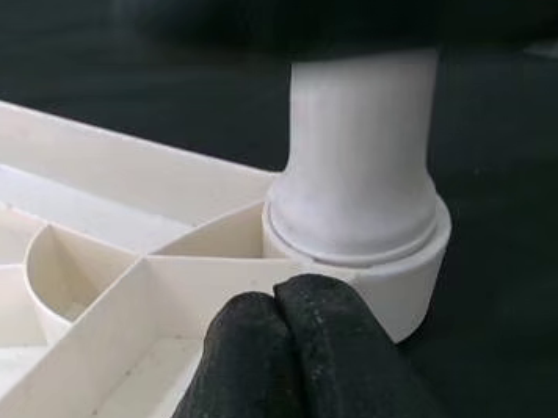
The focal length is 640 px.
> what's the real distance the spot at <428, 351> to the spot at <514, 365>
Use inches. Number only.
1.1
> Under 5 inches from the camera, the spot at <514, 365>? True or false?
False.
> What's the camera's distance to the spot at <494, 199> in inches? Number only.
10.9
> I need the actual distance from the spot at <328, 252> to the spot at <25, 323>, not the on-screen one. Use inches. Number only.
4.0
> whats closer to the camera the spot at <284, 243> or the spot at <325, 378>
spot at <325, 378>
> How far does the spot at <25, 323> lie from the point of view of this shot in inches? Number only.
8.0
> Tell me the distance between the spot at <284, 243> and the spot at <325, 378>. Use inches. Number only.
4.9
